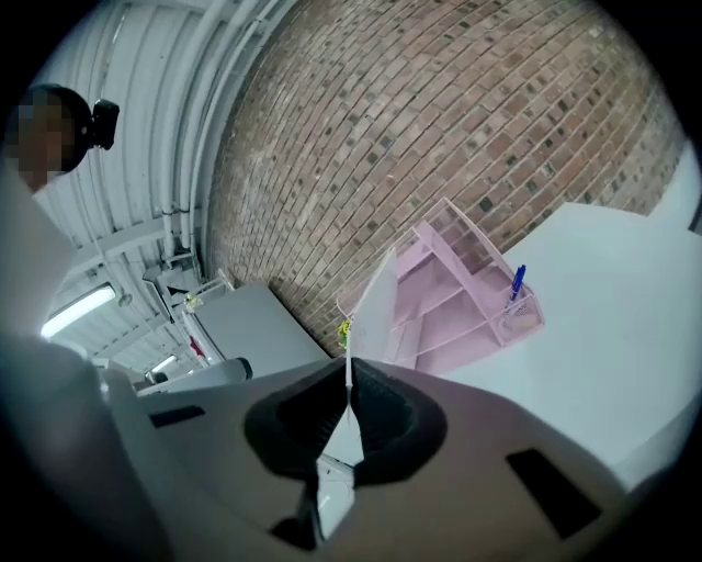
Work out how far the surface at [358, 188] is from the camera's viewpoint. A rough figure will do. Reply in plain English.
Measured from the camera, the surface at [358, 188] is 62 centimeters away.
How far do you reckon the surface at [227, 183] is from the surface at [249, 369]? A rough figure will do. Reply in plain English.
distance from the surface at [227, 183] to the surface at [249, 369] is roughly 144 centimeters
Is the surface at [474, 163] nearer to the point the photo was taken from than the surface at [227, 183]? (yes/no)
Yes.
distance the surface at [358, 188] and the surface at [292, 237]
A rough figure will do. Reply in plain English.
Between the surface at [358, 188] and the surface at [292, 237], the distance is 46 centimeters.
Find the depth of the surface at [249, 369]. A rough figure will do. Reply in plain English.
The surface at [249, 369] lies at roughly 12 centimeters from the camera.
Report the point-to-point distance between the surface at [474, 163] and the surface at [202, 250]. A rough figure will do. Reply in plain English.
As the crow flies, the surface at [474, 163] to the surface at [202, 250] is 266 centimeters.
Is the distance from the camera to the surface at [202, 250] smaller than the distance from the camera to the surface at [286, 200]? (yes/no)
No.
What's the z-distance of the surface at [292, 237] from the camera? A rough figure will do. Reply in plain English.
The camera depth at the surface at [292, 237] is 89 centimeters.
